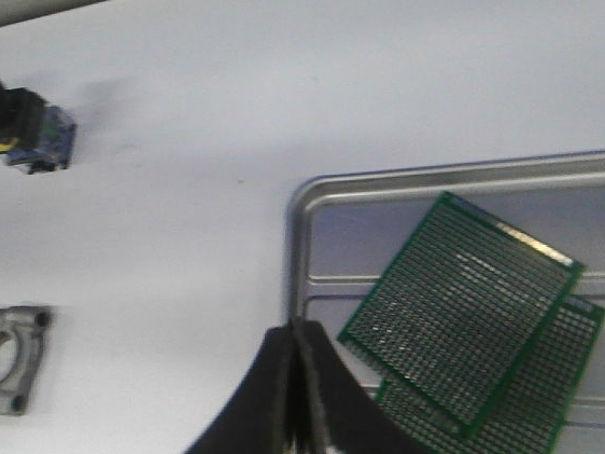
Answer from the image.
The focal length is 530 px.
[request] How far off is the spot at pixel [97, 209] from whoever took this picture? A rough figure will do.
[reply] 294 mm
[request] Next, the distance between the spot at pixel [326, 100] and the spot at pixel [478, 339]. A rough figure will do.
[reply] 140 mm
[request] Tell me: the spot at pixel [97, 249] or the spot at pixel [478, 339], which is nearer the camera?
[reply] the spot at pixel [478, 339]
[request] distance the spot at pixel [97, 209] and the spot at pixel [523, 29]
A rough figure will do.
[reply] 239 mm
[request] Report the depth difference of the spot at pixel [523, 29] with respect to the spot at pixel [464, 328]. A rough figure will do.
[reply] 49 mm
